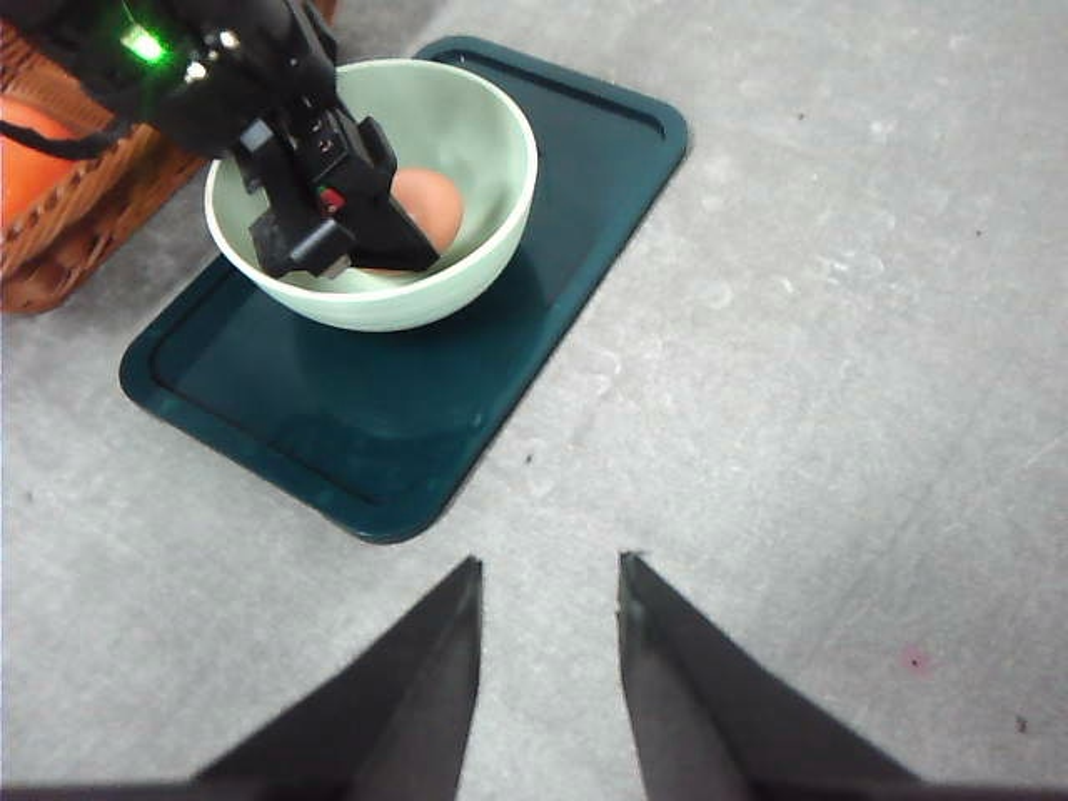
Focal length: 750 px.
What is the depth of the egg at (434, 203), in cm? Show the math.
Actual size ≈ 3.3 cm
Edge pixels: (407, 169), (456, 230)
Apparent size = sqrt((456 - 407)^2 + (230 - 169)^2) = 78 px
Depth = focal length * actual size / apparent size = 750 * 3.3 / 78 = 31.7 cm
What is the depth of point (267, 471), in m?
0.30
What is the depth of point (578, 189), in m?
0.38
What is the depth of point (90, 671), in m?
0.28
